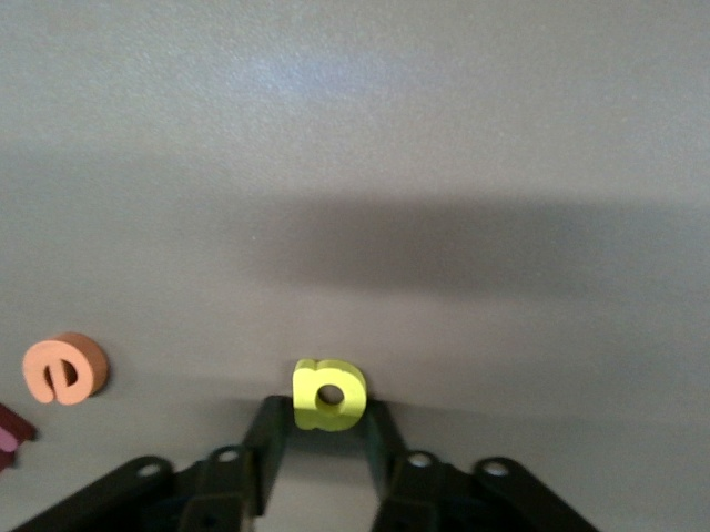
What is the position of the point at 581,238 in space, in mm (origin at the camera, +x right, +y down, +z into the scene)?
(71, -9, 135)

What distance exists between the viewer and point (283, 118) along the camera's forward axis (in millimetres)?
131

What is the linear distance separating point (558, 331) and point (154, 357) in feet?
0.462

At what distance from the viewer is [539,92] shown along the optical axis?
0.126 m

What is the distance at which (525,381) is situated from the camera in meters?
0.148

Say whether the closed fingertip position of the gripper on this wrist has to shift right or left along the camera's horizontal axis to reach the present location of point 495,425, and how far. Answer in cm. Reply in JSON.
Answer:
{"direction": "right", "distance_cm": 6.0}

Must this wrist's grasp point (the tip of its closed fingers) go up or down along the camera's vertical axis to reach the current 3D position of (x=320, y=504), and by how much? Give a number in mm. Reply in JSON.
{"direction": "down", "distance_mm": 32}

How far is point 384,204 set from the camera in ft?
0.446

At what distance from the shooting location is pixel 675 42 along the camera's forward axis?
12.1cm

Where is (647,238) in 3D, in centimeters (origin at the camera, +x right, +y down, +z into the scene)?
(9.1, -0.9, 13.4)

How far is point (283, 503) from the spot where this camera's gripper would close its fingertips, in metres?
0.037

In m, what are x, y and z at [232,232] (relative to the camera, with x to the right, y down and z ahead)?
(-0.041, -0.012, 0.141)

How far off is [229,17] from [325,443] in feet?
0.476

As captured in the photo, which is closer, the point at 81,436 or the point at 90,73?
the point at 90,73

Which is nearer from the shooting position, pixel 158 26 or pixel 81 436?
pixel 158 26

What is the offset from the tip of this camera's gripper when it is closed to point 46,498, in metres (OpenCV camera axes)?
(-0.114, 0.033, 0.007)

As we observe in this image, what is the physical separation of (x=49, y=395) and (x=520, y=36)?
0.195m

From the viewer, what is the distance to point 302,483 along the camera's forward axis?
6.41 inches

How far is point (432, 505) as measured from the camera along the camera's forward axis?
0.304 ft

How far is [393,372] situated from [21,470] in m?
0.152

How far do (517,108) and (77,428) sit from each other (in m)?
0.192

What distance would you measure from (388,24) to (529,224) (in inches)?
2.89

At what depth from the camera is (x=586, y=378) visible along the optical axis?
5.76 inches

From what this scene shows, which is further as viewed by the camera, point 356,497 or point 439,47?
point 356,497

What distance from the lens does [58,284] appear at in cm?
14.8
